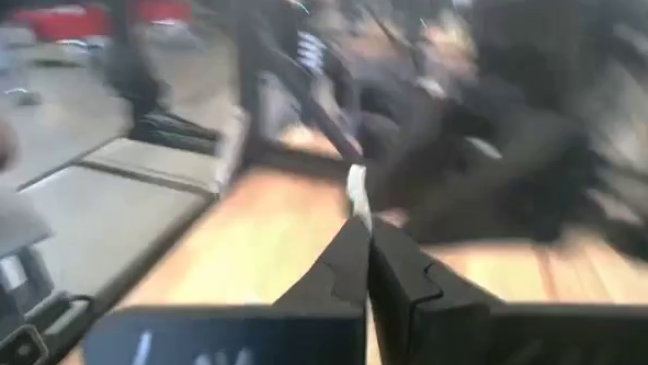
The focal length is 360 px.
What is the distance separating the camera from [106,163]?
2243mm

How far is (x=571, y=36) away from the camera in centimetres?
14.7

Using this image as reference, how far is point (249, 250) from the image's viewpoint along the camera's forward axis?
19.14 inches

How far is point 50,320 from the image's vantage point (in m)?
0.35

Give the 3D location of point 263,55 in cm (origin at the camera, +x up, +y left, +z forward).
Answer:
(20.7, 9.8, 57.8)

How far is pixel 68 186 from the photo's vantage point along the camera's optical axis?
203.8 centimetres

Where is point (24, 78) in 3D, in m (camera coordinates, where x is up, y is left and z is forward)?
(1.020, 2.928, 3.504)

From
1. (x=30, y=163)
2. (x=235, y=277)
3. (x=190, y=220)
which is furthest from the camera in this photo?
(x=30, y=163)

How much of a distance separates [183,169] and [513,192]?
7.096 ft

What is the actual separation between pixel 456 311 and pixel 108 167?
101.45 inches

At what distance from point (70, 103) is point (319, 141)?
10.754 ft

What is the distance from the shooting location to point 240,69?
0.60m

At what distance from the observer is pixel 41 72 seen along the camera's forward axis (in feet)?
12.09

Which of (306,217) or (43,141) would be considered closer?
(306,217)

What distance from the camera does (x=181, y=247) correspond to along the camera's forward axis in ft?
1.60

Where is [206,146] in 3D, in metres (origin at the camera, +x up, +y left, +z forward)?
(0.074, 0.238, 0.726)

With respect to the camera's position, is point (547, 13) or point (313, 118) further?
point (313, 118)

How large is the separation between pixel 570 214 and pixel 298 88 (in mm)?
497

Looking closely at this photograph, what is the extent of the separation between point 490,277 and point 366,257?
45.3 centimetres

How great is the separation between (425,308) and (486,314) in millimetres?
19

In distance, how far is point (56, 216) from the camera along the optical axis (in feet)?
5.92

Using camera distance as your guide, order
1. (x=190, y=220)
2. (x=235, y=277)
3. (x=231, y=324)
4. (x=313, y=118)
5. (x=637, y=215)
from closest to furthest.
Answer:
(x=231, y=324) < (x=637, y=215) < (x=235, y=277) < (x=190, y=220) < (x=313, y=118)

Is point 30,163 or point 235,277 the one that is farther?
point 30,163
